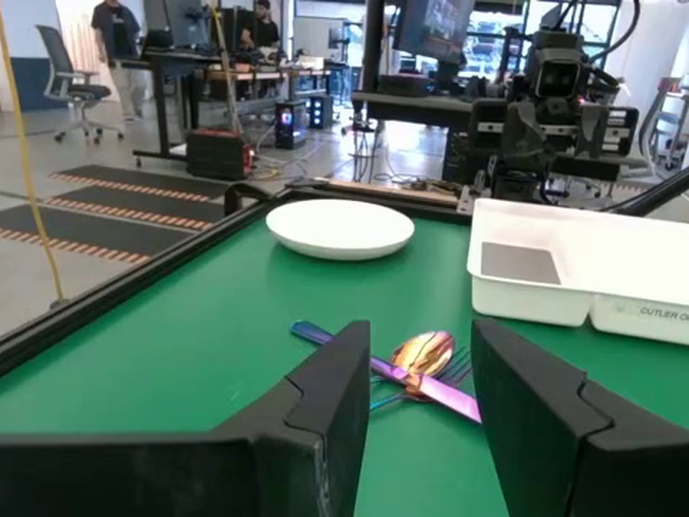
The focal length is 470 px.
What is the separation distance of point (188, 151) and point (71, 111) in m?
2.437

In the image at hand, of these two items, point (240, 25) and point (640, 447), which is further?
point (240, 25)

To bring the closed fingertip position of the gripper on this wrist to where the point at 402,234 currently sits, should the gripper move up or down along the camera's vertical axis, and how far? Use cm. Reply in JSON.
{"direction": "up", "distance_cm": 5.2}

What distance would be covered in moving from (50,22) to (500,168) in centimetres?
608.0

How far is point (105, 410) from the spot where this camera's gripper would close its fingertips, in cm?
30.4

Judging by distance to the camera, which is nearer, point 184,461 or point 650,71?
point 184,461

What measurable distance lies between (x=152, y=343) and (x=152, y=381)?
0.051 meters

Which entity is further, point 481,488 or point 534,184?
point 534,184

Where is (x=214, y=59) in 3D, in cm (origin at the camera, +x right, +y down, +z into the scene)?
(-115.4, -178.2, 428.4)

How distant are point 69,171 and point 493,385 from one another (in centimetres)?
484.5

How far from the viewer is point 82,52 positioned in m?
5.064

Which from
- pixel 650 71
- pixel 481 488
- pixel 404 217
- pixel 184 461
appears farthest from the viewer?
pixel 650 71

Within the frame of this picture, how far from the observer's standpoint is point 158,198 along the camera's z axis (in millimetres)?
3697

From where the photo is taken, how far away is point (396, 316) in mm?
464

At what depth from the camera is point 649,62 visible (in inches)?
116.09

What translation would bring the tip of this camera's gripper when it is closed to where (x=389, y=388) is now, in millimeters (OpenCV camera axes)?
(16, 81, 253)

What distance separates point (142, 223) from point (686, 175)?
3.112 metres

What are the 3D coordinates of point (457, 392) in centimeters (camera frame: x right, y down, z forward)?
(8.5, 10.1, 34.4)

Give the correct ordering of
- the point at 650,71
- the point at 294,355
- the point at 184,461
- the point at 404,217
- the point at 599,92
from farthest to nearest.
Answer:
the point at 650,71 → the point at 404,217 → the point at 599,92 → the point at 294,355 → the point at 184,461

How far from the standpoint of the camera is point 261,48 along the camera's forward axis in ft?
15.214

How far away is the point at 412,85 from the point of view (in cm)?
137.5

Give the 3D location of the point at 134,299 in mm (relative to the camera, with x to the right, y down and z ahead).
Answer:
(-207, 41, 478)

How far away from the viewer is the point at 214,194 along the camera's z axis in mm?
3852

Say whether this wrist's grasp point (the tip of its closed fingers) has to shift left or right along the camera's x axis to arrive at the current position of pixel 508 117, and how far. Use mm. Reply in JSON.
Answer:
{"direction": "right", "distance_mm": 170}

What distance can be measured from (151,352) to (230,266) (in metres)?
0.177

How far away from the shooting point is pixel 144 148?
16.395 ft

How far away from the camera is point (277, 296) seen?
0.495m
